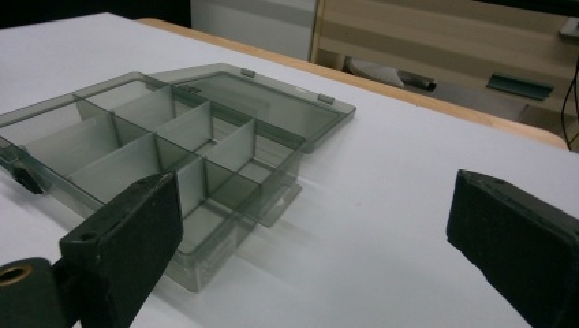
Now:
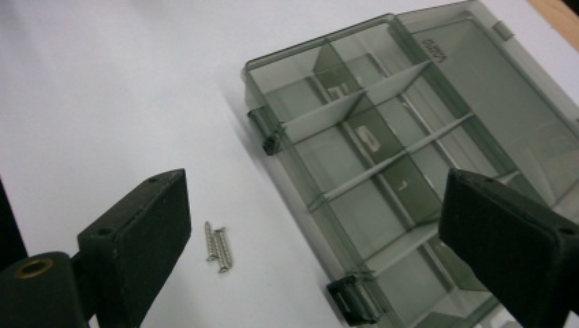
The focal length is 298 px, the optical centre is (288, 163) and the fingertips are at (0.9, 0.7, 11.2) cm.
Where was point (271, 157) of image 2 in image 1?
[41, 196]
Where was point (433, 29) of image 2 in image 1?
[191, 81]
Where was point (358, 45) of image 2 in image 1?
[118, 98]
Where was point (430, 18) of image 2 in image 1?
[186, 75]
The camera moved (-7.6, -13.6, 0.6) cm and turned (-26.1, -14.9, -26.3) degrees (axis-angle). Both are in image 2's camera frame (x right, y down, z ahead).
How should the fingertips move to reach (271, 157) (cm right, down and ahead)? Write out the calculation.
Match in image 1: (41, 196)
Lens distortion: small
Corrected for the turn = (41, 196) rotated by (26.1, 14.9, 26.3) degrees = (168, -30)
Disparity in y = -30 − 157 = -187 px
Pixels from centre = -30 − 163 = -193 px
Depth = (focal length × move down − pixels from centre × move ahead) ÷ disparity = (298 × (-13.6) − (-193) × 0.6) ÷ (-187) = (-4052.8 − (-115.8)) ÷ (-187) = -3937 ÷ (-187) = 21.1 cm
Right of the camera = (x − centre x) × depth ÷ focal length = (271 − 288) × 21.1 ÷ 298 = -1.2 cm
Down from the camera = (y − centre y) × depth ÷ focal length = (157 − 163) × 21.1 ÷ 298 = -0.4 cm
Offset = (right, down, depth) − fingertips = (-1.2, -0.4, 21.1) − (0.9, 0.7, 11.2) = (-2.1, -1.1, 9.9) cm
Between the fingers? no
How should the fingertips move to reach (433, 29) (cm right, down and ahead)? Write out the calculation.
Match in image 1: (191, 81)
Lens distortion: small
Corrected for the turn = (191, 81) rotated by (26.1, 14.9, 26.3) degrees = (348, -118)
Disparity in y = -118 − 29 = -147 px
Pixels from centre = -118 − 163 = -281 px
Depth = (focal length × move down − pixels from centre × move ahead) ÷ disparity = (298 × (-13.6) − (-281) × 0.6) ÷ (-147) = (-4052.8 − (-168.6)) ÷ (-147) = -3884.2 ÷ (-147) = 26.4 cm
Right of the camera ≈ 13.0 cm
Down from the camera ≈ -12.0 cm
Offset = (right, down, depth) − fingertips = (13.0, -12.0, 26.4) − (0.9, 0.7, 11.2) = (12.1, -12.7, 15.2) cm
Between the fingers? no
